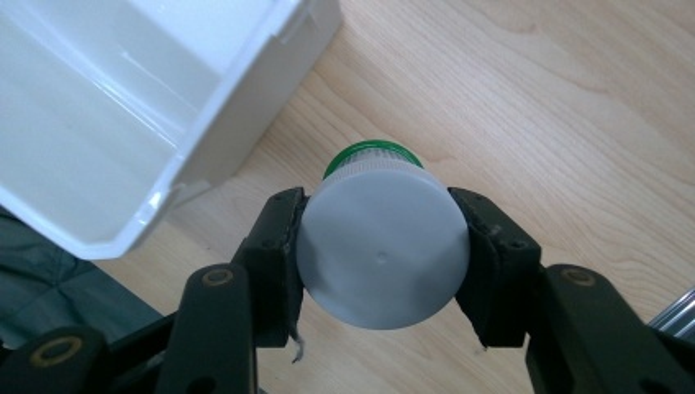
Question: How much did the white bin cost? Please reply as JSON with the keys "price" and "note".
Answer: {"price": null, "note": "The photo doesn't show what the bin cost, so I can't tell."}

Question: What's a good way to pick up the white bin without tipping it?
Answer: Hold it by opposite sides and lift it evenly, keeping it level.

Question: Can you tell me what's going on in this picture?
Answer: Seen from above, a black two-fingered gripper holds a round, white-topped container with a green rim over a light wood-grain surface, beside a white plastic bin.

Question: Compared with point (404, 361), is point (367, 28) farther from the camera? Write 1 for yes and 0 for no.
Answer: 0

